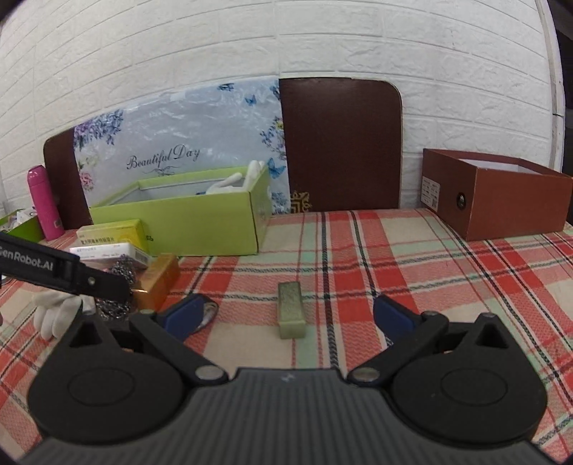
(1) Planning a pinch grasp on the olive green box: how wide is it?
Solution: ~0.024 m.
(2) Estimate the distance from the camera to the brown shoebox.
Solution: ~0.293 m.
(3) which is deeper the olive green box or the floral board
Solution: The floral board.
